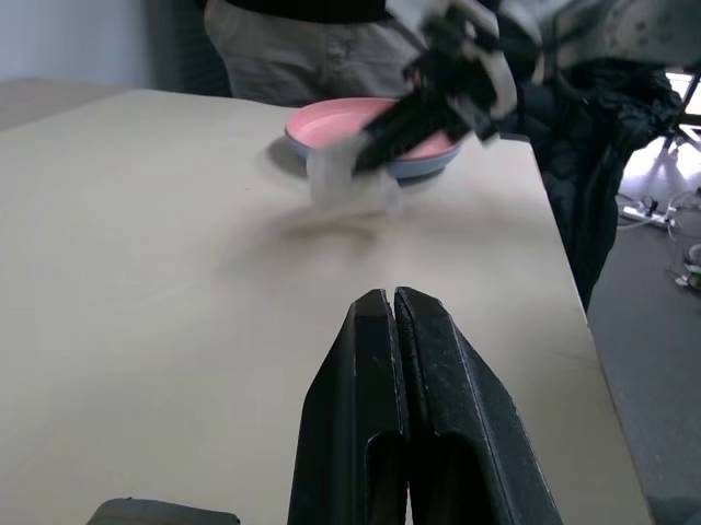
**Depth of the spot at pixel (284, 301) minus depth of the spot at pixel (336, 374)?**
0.189 meters

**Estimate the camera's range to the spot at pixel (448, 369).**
0.067 meters

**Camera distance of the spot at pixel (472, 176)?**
0.434 meters

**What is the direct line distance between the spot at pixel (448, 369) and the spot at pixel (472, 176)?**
0.396 meters

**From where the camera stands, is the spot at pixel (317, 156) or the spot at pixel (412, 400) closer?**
the spot at pixel (412, 400)

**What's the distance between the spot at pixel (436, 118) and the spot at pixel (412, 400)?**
0.244 meters

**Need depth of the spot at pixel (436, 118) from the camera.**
0.276 meters

